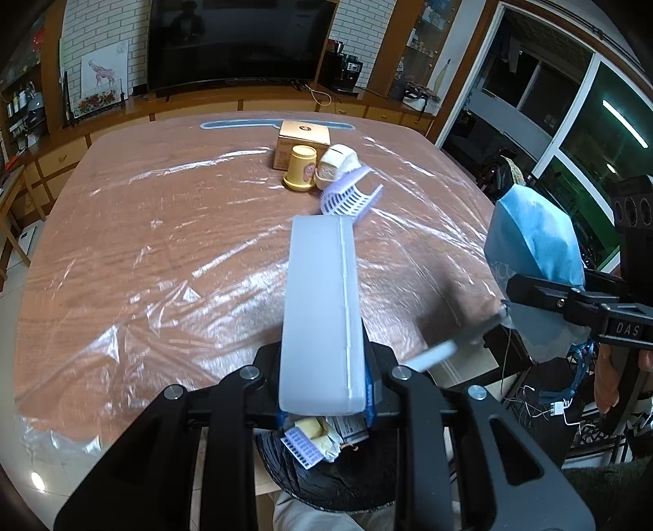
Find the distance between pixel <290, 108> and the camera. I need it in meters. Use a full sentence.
The estimated depth of pixel <290, 108> from the camera is 1.455 meters.
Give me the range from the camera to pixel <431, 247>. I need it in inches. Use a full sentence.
The distance from the camera to pixel <431, 247> is 9.7 inches.
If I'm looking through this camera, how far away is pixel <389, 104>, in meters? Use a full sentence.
The camera sees pixel <389, 104> at a depth of 1.854 meters.
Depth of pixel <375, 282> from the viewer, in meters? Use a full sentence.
Seen from the camera, pixel <375, 282> lies at a depth of 0.202 meters.
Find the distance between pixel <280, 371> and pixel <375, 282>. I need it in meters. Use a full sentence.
Taking depth into account, pixel <280, 371> and pixel <375, 282> are 0.148 meters apart.
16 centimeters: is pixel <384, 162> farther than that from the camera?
Yes.
